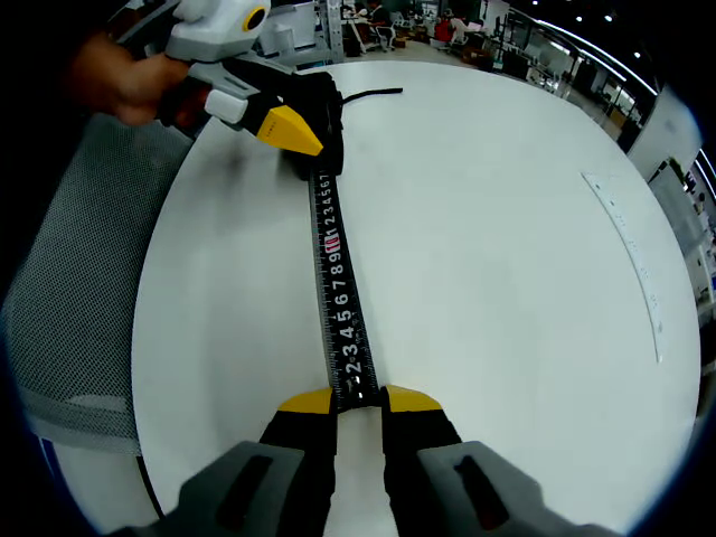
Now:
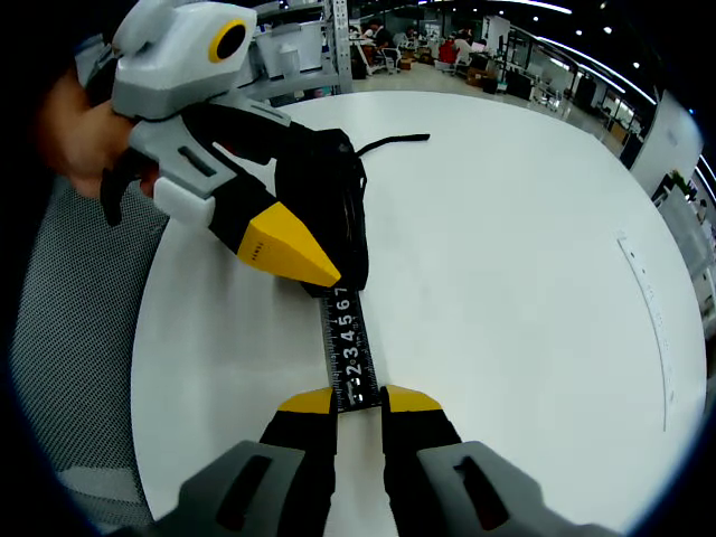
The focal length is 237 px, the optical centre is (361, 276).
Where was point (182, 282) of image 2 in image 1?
[202, 193]
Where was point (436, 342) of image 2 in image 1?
[401, 206]
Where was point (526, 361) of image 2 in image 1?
[481, 228]
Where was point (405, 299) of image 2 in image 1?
[377, 181]
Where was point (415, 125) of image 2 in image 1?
[395, 84]
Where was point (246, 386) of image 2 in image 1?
[251, 245]
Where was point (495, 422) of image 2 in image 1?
[457, 267]
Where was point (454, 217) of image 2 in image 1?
[419, 138]
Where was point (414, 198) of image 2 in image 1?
[387, 127]
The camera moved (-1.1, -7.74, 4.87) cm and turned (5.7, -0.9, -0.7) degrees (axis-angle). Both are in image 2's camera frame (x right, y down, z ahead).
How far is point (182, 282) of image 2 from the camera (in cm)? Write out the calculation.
Match in image 1: (202, 193)
Lens distortion: too large to triangulate
Estimated depth ≈ 16.8 cm
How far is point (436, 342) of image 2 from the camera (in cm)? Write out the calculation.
Match in image 1: (401, 206)
Lens distortion: small
Corrected for the turn = (401, 206) rotated by (-5.7, 0.9, 0.7) degrees = (405, 231)
Disparity in y = 231 - 342 = -111 px
Pixels from centre = 231 - 276 = -45 px
Depth = (focal length * move down - pixels from centre * move ahead) / disparity = (237 * (-7.74) - (-45) * 4.87) / (-111) = (-1834.38 - (-219.15)) / (-111) = -1615.23 / (-111) = 14.6 cm
